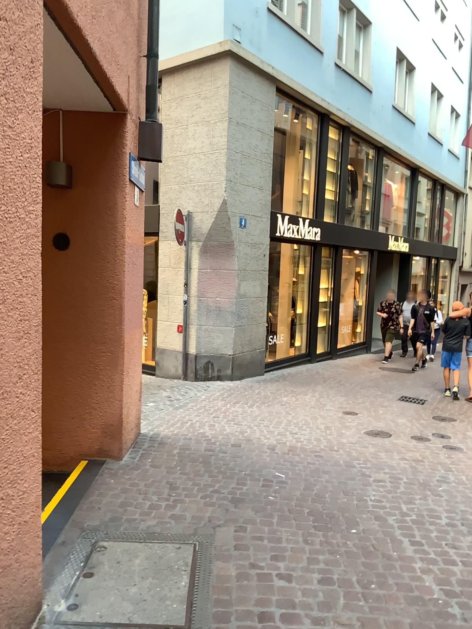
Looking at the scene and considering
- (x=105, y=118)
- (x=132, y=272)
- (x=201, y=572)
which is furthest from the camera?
(x=132, y=272)

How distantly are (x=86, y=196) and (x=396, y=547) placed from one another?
10.5 ft

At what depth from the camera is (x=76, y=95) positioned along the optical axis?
3.57m

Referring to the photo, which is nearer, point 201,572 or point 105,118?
point 201,572

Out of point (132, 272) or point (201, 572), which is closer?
point (201, 572)

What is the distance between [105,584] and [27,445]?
97cm

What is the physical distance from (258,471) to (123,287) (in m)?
1.85

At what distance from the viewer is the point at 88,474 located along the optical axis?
152 inches

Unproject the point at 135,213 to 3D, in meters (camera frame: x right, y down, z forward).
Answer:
(-0.84, -0.79, 4.42)

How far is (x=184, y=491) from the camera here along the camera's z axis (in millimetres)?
3643

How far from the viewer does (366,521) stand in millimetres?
3312

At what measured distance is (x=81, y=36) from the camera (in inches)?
108

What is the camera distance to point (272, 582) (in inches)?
101

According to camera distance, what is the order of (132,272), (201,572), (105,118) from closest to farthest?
(201,572) → (105,118) → (132,272)

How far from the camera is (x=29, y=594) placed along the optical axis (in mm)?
2137

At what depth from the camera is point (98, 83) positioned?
3.27 meters

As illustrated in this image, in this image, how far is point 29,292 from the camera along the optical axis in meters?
1.93

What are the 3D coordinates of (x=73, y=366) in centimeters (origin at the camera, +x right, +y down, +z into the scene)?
(-128, 46, 414)

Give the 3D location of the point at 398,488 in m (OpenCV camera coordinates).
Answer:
(1.22, 1.35, 3.90)

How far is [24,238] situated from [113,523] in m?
1.94

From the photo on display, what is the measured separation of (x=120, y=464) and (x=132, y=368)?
0.92m

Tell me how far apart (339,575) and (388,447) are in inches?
97.1
